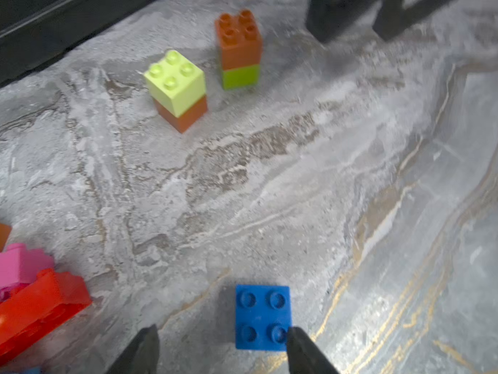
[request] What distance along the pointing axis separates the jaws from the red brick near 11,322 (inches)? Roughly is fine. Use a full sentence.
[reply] The approach-axis offset between the TCP and the red brick near 11,322 is 1 inch.
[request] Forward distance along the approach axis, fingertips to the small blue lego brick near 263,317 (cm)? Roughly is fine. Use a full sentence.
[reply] Projected onto the approach axis, the distance from the fingertips to the small blue lego brick near 263,317 comes to 3 centimetres.
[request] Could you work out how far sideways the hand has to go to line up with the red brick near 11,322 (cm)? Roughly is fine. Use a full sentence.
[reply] The horizontal offset in the image from the tool tip to the red brick near 11,322 is 11 centimetres to the left.
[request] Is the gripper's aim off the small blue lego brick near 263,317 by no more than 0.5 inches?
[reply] no
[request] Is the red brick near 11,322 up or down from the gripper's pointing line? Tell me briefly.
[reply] Move the gripper down.
